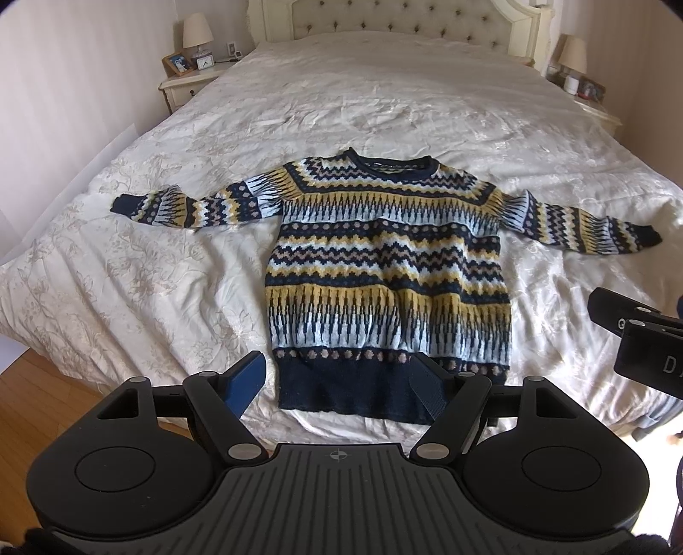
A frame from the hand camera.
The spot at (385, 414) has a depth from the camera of 35.4 cm.
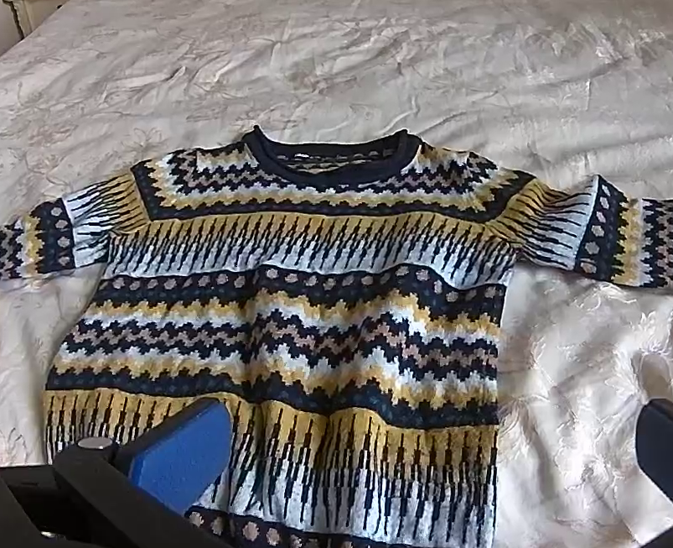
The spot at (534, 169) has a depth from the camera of 61.3 cm.
